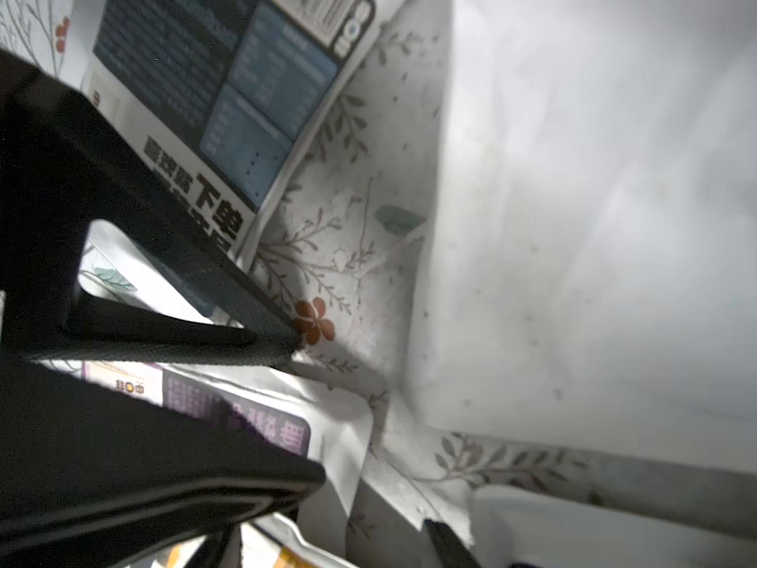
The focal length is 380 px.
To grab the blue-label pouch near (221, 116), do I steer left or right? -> Left.
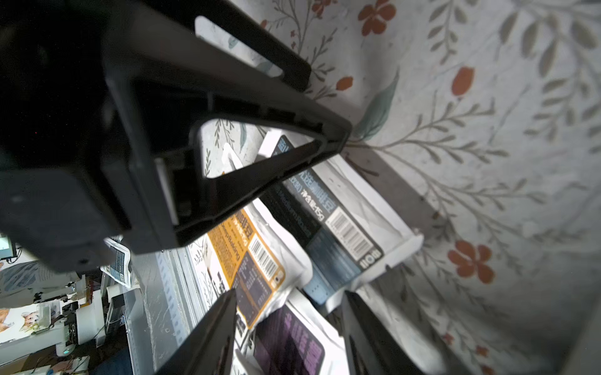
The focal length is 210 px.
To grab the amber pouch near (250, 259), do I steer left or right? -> Left.
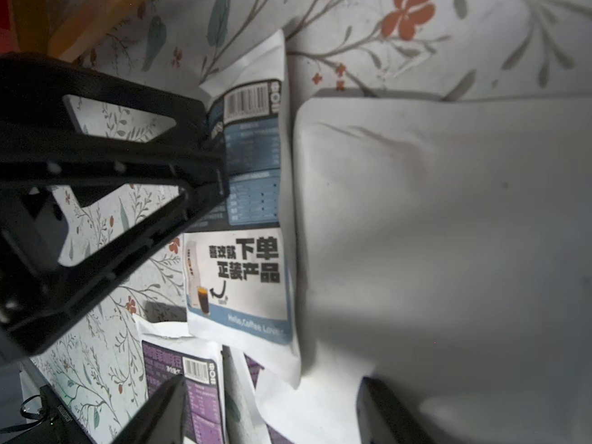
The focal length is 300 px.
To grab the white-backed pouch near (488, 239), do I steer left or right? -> Right.
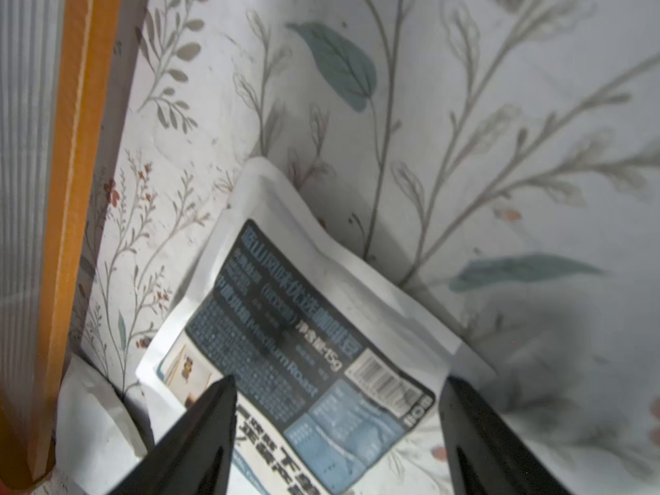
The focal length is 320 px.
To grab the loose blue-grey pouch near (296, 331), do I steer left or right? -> Left.
